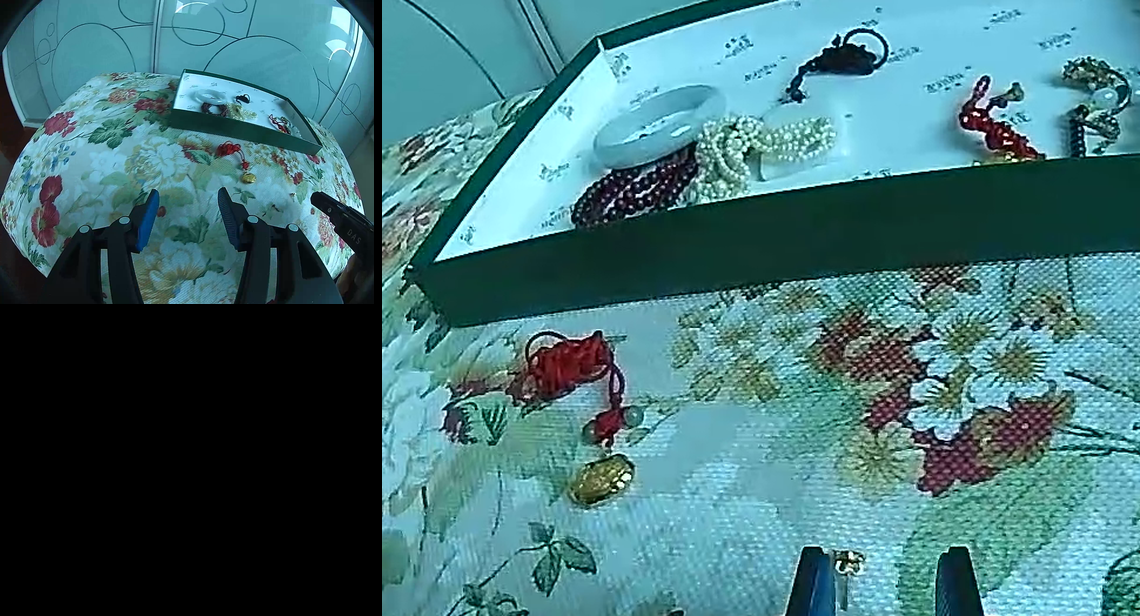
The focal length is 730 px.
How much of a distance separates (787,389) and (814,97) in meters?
0.172

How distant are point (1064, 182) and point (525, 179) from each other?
0.264 m

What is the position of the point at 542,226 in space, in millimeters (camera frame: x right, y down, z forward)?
(-103, -39, 328)

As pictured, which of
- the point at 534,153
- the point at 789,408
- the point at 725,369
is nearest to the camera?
the point at 789,408

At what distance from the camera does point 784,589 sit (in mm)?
158

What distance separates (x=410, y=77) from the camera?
0.580 metres

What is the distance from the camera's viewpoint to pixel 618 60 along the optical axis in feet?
1.380

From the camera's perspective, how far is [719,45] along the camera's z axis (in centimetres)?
40.1

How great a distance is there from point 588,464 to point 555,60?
1.375ft

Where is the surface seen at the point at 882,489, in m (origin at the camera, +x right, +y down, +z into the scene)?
(0.029, 0.044, 0.169)

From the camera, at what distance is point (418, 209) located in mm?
425

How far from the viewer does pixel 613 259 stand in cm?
24.5

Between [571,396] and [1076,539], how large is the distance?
16.6 cm

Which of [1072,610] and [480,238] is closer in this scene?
[1072,610]

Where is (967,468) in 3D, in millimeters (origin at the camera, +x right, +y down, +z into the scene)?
(49, 38, 165)

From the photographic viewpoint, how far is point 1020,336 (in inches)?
7.42

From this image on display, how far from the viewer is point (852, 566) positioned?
15.6 centimetres

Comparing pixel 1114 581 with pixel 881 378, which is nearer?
pixel 1114 581

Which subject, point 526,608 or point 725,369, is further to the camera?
point 725,369

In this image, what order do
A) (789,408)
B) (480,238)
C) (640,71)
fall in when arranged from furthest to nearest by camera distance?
1. (640,71)
2. (480,238)
3. (789,408)

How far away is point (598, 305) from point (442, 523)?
0.320 ft

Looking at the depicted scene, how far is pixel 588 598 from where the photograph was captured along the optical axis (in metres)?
0.178

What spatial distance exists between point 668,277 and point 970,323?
104mm
